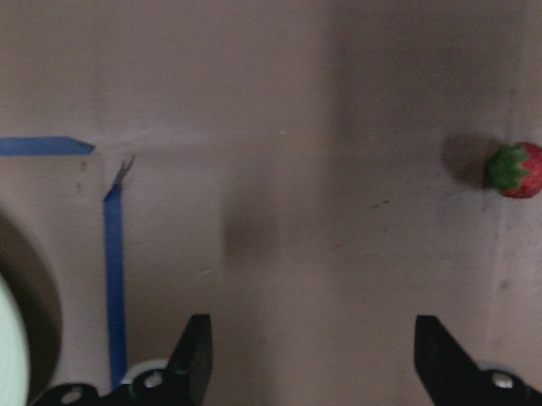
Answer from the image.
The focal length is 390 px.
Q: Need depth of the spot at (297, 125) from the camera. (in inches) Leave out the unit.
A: 8.9
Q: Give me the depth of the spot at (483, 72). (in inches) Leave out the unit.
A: 9.3
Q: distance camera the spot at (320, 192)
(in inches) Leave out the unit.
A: 9.2
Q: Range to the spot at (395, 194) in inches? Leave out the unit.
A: 9.4
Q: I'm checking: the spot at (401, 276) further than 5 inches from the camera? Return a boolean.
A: true
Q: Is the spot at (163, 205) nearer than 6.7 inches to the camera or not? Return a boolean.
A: false
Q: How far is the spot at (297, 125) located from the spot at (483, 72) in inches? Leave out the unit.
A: 4.7
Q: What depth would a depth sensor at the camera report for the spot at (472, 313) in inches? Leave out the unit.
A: 10.0
